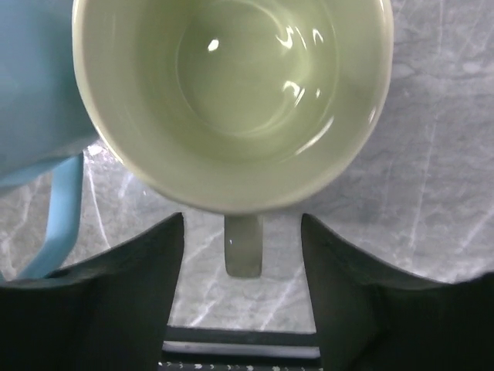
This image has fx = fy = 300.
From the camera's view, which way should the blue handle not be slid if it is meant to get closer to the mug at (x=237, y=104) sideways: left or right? left
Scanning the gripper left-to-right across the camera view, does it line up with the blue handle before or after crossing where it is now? before
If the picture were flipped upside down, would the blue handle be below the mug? no
